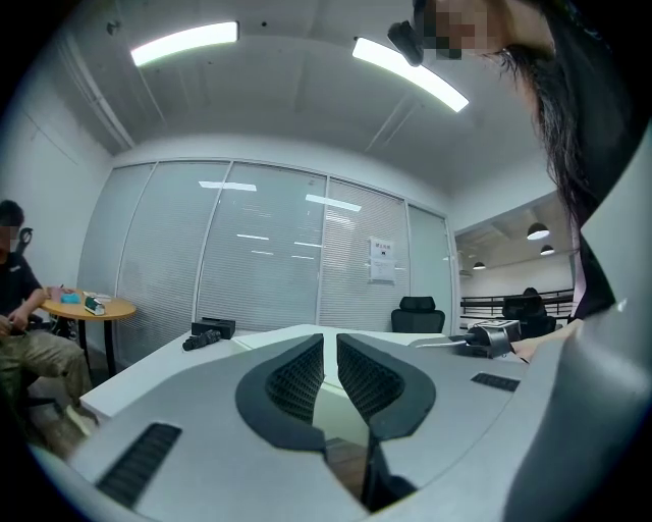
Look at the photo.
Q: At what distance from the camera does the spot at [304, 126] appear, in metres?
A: 1.574 metres.
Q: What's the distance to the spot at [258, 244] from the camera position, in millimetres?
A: 1242 millimetres.
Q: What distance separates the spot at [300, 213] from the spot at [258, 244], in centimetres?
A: 47.0 centimetres.
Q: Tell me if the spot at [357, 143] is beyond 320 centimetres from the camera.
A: Nope.
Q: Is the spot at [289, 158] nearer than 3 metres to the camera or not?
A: Yep.
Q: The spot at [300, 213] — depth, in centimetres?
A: 138.4 centimetres.
